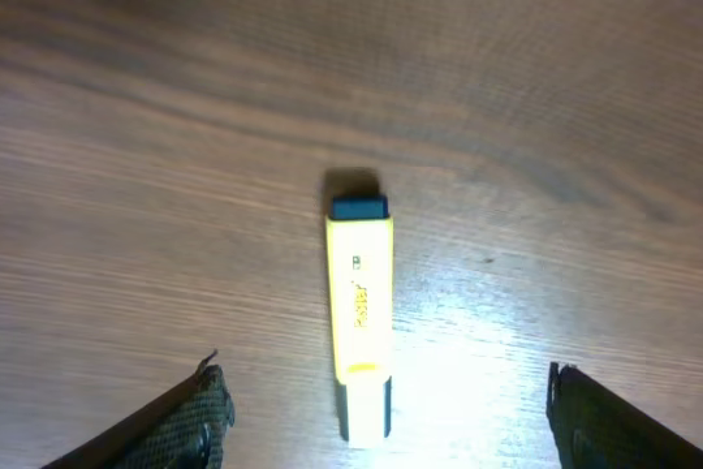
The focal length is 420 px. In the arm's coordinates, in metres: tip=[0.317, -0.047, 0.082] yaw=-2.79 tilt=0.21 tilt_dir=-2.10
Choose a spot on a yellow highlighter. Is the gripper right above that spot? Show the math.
Yellow highlighter: at (359, 222)
Where the gripper would land: (362, 266)
Error right in the image ~ 0.000 m
Error up in the image ~ 0.018 m
Image right, in the arm's axes = (cos(yaw), sin(yaw)) = (cos(-2.79), sin(-2.79)) = (-0.939, -0.344)
Image up, in the arm's axes = (-sin(yaw), cos(yaw)) = (0.344, -0.939)
Move = error right * image right + error up * image up = 0.000 * (-0.939, -0.344) + 0.018 * (0.344, -0.939) = (0.006, -0.017) m
New position = tip + move = (0.317, -0.047) + (0.006, -0.017) = (0.323, -0.064) m
Distance to move = sqrt(0.006**2 + (-0.017)**2) = 0.018 m
Lined up (within 0.02 m)? 0.018 < 0.02, so yes
